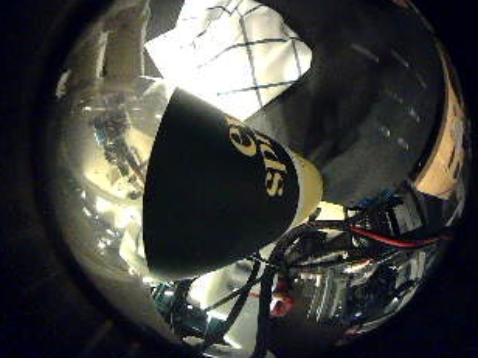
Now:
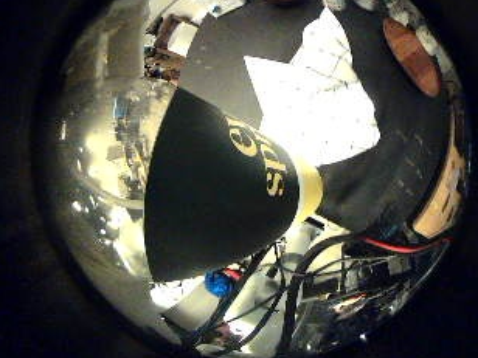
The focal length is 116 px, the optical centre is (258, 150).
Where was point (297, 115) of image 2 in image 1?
[190, 76]
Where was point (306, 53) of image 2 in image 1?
[188, 8]
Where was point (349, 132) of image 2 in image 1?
[244, 65]
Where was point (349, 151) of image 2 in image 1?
[259, 93]
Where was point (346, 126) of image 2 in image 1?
[235, 58]
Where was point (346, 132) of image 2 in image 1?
[239, 67]
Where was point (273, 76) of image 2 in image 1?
[168, 48]
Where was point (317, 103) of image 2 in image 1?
[200, 50]
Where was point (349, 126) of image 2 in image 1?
[239, 56]
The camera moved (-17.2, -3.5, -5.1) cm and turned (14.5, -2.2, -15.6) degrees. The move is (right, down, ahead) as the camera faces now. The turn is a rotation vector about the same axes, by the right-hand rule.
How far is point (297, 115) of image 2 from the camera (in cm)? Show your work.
Match in image 1: (190, 76)
Lens distortion: too large to triangulate
Depth ≈ 25.7 cm
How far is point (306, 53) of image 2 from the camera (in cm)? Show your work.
Match in image 1: (188, 8)
Lens distortion: too large to triangulate
Depth ≈ 21.7 cm
